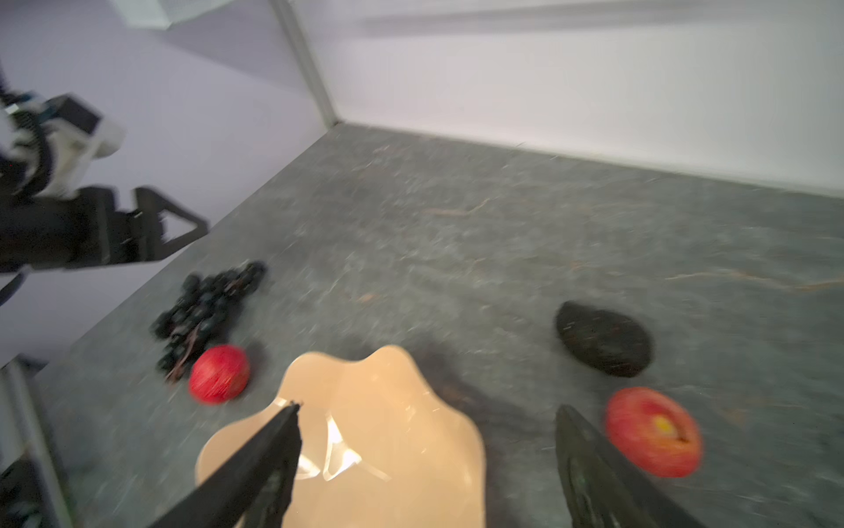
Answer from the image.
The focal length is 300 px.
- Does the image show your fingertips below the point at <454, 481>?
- No.
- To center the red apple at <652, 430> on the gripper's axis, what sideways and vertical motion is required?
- 16.8 cm to the right; 11.7 cm down.
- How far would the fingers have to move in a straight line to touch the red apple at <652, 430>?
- Approximately 21.8 cm.
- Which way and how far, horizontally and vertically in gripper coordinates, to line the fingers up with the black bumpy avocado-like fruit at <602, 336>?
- 15.9 cm to the right; 9.0 cm down.
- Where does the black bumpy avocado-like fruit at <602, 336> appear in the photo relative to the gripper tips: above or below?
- Above.
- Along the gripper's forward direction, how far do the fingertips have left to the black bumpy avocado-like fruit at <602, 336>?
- Approximately 13.9 cm.
